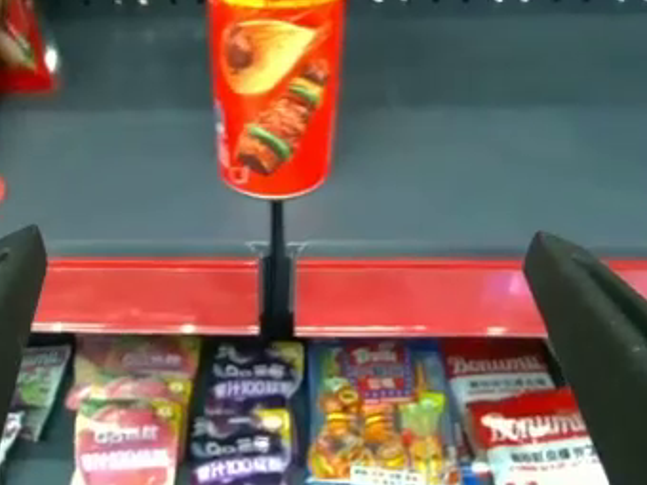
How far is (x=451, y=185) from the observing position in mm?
365

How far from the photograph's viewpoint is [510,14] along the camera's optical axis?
0.56m

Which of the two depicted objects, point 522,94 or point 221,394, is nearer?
point 522,94

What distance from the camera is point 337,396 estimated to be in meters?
0.69

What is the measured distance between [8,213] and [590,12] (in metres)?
0.49

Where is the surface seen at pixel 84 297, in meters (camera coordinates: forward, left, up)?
(0.306, 0.122, -0.028)

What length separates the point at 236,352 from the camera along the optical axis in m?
0.75

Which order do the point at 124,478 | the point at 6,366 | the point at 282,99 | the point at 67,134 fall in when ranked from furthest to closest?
the point at 124,478 → the point at 67,134 → the point at 282,99 → the point at 6,366

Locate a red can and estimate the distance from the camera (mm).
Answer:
[273, 50], 295 mm

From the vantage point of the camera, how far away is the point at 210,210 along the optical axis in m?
0.34

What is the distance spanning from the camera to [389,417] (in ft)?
2.23

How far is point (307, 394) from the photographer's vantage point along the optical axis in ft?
2.33

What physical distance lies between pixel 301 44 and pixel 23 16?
24.1cm

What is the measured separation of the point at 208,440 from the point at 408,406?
222 millimetres

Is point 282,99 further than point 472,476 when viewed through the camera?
No

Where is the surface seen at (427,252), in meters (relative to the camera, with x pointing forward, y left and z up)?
(0.321, -0.050, -0.006)

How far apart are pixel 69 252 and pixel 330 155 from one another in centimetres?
15.1

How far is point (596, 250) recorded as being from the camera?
1.085ft
